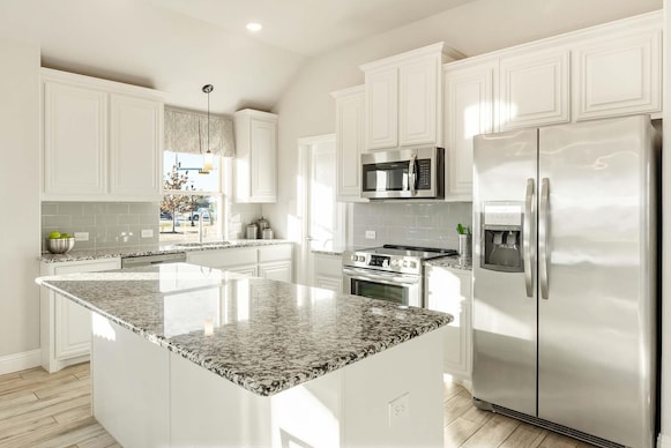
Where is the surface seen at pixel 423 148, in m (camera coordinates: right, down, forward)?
(0.69, -0.60, 3.77)

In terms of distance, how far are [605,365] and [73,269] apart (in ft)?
12.5

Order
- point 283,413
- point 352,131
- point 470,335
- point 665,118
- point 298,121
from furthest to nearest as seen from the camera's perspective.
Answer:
point 298,121
point 352,131
point 470,335
point 665,118
point 283,413

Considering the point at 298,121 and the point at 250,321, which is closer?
the point at 250,321

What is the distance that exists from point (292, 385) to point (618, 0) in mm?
3560

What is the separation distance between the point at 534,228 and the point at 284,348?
1.88 m

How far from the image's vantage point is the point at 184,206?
214 inches

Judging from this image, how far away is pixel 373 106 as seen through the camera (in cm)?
421

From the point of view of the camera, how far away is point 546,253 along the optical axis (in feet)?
8.87

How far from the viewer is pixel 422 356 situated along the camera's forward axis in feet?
5.67

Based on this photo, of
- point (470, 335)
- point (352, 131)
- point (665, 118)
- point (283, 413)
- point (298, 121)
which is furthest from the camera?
point (298, 121)

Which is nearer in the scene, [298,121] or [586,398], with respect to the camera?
[586,398]

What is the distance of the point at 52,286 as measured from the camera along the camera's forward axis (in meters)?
2.44

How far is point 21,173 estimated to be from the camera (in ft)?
12.6

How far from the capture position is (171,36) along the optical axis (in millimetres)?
4352

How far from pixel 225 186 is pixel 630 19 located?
14.1 ft

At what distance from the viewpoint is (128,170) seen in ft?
14.7

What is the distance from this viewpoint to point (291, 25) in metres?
4.57

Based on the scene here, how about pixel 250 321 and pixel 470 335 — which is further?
pixel 470 335

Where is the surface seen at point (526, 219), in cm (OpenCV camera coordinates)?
(110, -2, 275)

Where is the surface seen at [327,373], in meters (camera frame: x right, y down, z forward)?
(-0.02, 0.42, 1.33)

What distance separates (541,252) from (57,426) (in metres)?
3.06

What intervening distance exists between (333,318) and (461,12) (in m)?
3.38
